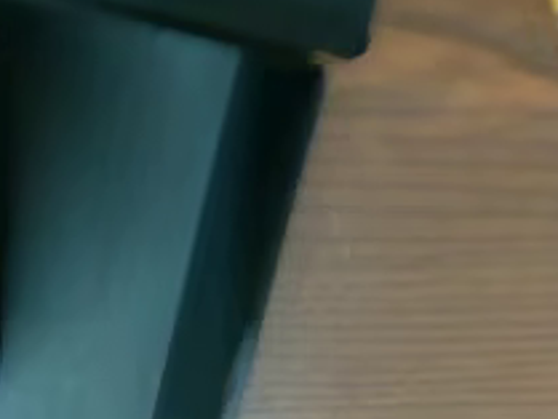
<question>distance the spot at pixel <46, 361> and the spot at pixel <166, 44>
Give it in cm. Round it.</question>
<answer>~8cm.</answer>
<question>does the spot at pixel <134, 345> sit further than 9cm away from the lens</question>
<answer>Yes.</answer>
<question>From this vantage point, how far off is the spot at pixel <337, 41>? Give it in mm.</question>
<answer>~104mm.</answer>
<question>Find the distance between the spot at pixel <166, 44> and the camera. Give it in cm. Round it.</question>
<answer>~18cm.</answer>
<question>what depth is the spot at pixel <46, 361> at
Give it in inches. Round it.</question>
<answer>~8in.</answer>
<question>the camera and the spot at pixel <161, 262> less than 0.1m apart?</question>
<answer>No.</answer>
